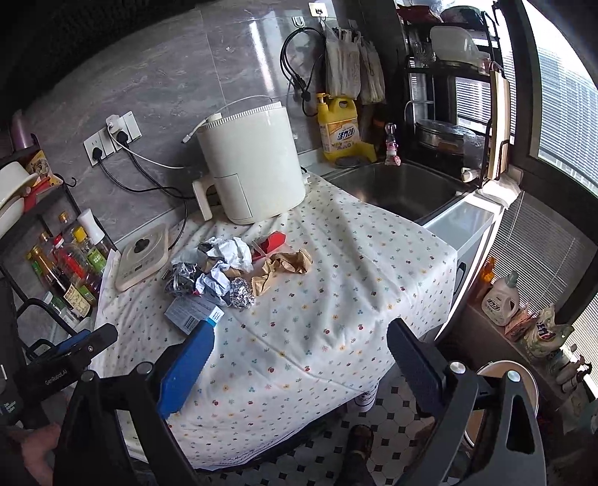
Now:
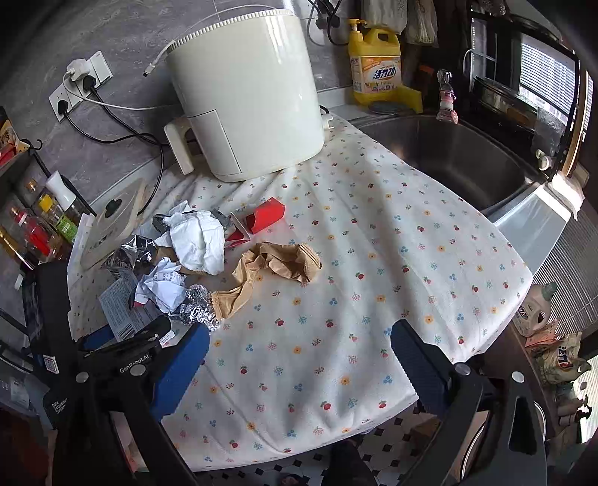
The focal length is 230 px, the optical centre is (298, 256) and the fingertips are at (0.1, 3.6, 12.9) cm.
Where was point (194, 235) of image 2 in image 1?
[234, 249]
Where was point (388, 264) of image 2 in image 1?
[351, 257]
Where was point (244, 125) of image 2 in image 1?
[254, 185]
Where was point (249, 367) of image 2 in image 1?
[276, 321]
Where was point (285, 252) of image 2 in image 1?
[290, 257]
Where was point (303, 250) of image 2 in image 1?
[302, 253]
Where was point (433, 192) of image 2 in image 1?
[378, 215]
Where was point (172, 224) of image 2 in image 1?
[219, 242]
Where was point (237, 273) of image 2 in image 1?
[265, 268]
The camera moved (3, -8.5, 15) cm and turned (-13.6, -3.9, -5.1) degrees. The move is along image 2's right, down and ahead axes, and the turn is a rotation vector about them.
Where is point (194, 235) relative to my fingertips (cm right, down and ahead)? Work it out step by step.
In image 1: (234, 249)
Lens distortion: too large to triangulate
Estimated depth ≈ 22.0 cm
Right of the camera ≈ -10.8 cm
Down from the camera ≈ -2.2 cm
Offset = (right, down, depth) − fingertips = (-10.8, -2.2, 22.0) − (0.1, 3.6, 12.9) = (-10.9, -5.8, 9.1) cm
If I closed now, would that point be between the fingertips? no
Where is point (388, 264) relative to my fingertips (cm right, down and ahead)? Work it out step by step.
In image 1: (351, 257)
Lens distortion: small
Without the rotation = (351, 257) rotated by (13.6, 3.9, 5.1) degrees = (372, 207)
Parallax in y = 207 − 264 = -57 px
Pixels from centre = 207 − 256 = -49 px
Depth = (focal length × move down − pixels from centre × move ahead) ÷ parallax = (230 × (-8.5) − (-49) × 15) ÷ (-57) = (-1955 − (-735)) ÷ (-57) = -1220 ÷ (-57) = 21.4 cm
Right of the camera ≈ 8.8 cm
Down from the camera ≈ 0.8 cm
Offset = (right, down, depth) − fingertips = (8.8, 0.8, 21.4) − (0.1, 3.6, 12.9) = (8.7, -2.8, 8.5) cm
If I closed now, would that point be between the fingertips? no
